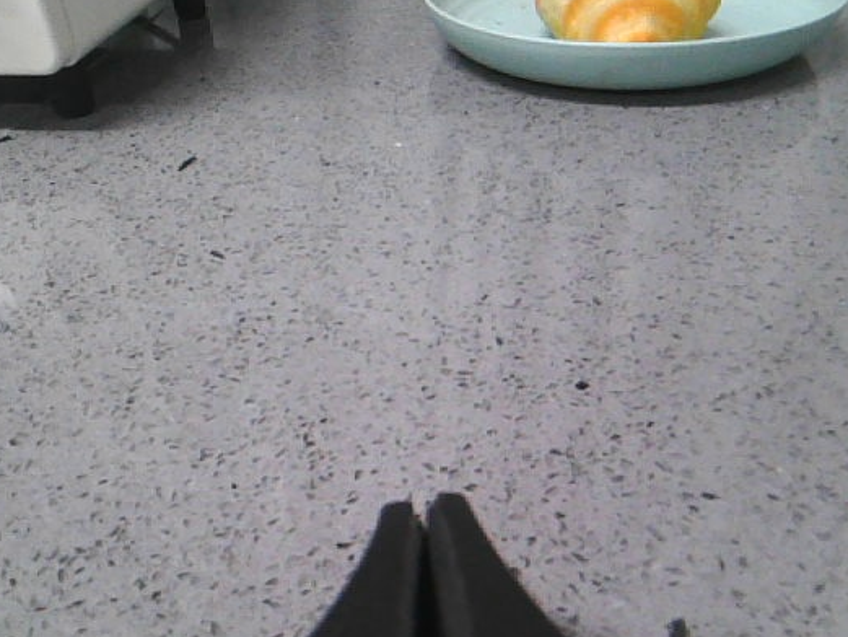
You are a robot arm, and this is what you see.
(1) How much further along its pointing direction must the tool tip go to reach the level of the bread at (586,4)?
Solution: Around 0.290 m
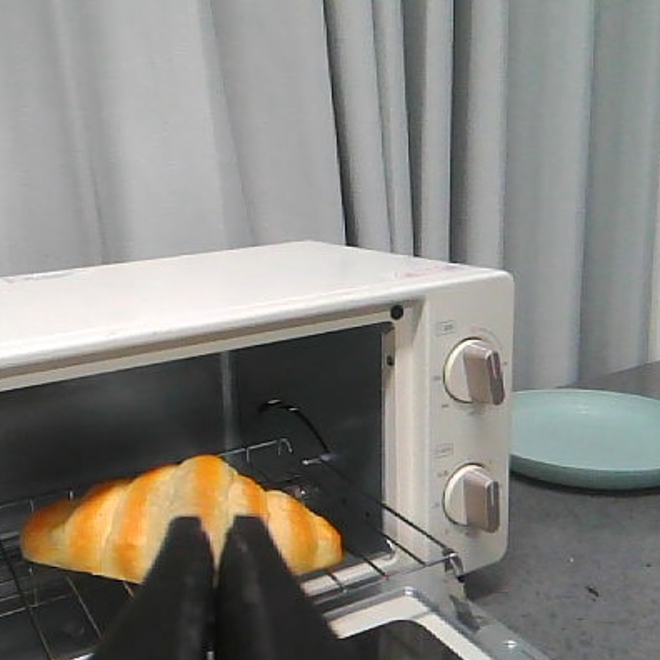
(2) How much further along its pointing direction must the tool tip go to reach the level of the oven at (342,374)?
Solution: Around 0.359 m
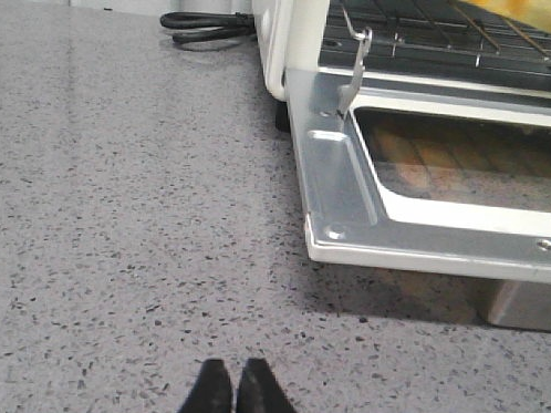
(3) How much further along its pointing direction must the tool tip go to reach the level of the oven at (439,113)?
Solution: Around 0.215 m
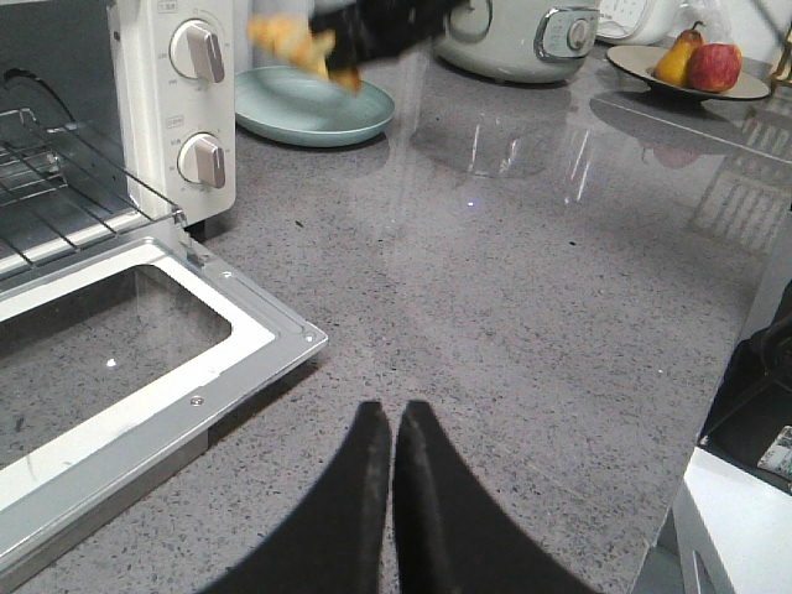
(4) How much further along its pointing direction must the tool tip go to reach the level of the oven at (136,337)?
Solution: Around 0.256 m
